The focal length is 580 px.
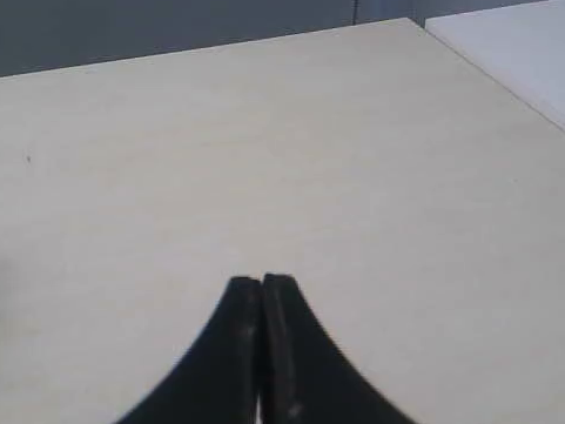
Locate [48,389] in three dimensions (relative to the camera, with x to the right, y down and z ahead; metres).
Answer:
(-0.124, 0.093, 0.315)

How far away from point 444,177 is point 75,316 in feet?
0.916

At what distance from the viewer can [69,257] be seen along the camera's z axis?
1.281ft

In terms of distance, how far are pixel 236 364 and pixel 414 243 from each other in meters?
0.322

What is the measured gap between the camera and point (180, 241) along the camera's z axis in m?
0.400

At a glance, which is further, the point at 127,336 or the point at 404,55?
the point at 404,55

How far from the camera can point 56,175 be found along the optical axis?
0.461 metres

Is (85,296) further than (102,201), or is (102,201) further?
(102,201)

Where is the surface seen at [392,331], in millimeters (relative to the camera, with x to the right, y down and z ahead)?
(62, 67, 337)

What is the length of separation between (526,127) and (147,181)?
12.62 inches

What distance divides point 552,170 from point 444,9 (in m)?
0.624

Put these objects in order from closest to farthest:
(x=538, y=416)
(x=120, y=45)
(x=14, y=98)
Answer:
(x=538, y=416) < (x=14, y=98) < (x=120, y=45)

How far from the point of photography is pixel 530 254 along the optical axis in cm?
38.2

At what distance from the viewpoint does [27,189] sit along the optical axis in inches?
17.68

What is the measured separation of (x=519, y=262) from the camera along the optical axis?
0.377 meters

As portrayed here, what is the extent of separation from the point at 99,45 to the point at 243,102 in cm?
47.9

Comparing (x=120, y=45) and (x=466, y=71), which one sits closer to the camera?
(x=466, y=71)

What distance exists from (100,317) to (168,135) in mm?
200

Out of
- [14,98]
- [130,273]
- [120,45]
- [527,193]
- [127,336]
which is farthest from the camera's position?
[120,45]

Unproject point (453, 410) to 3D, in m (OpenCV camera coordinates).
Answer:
(0.084, 0.097, 0.300)

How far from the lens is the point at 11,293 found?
14.48 inches

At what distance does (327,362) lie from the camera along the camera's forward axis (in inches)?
3.37

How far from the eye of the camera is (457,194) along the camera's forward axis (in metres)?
0.431
